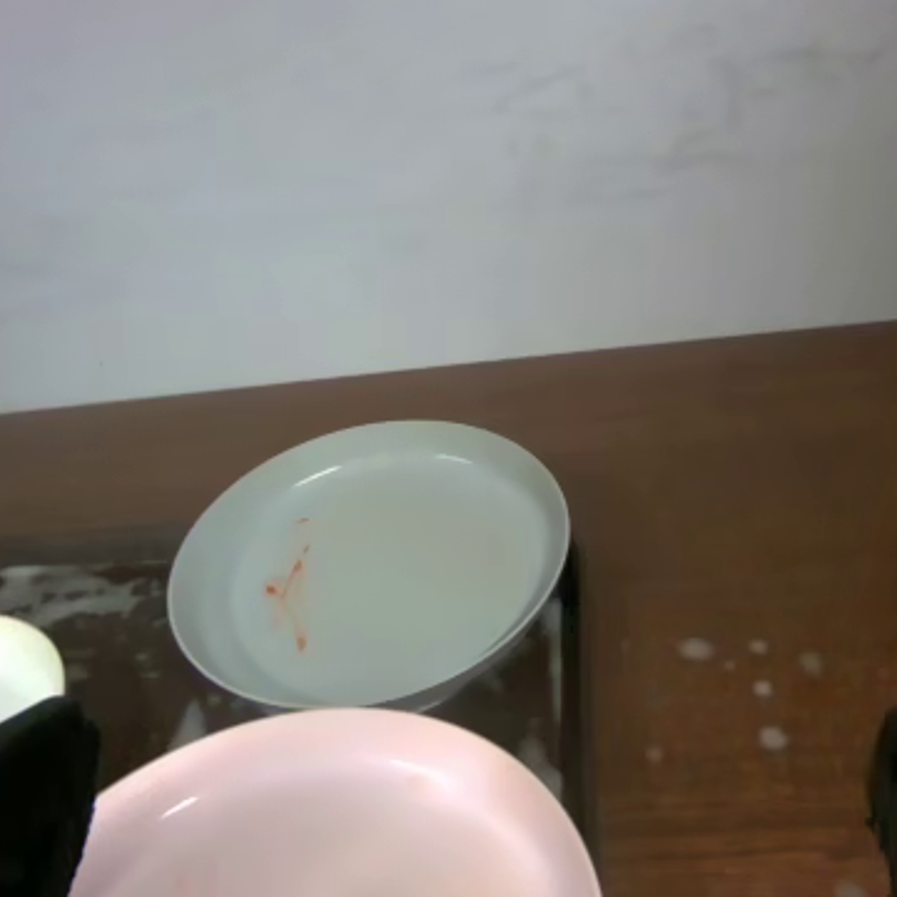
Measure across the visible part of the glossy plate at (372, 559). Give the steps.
Physical size: about 18.2 cm
Opposite edges: (176, 561), (559, 568)
Apparent size = sqrt((559 - 176)^2 + (568 - 561)^2) = 383 px
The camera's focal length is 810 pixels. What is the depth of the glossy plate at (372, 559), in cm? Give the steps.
Distance from the camera = focal length * physical size / apparent size = 810 * 18.2 / 383 = 38.5 cm
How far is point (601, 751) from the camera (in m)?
0.298
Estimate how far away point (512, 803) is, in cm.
25.8
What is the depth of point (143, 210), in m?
0.588
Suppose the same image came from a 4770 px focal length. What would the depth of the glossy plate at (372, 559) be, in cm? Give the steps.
Distance from the camera = focal length * physical size / apparent size = 4770 * 18.2 / 383 = 226.7 cm
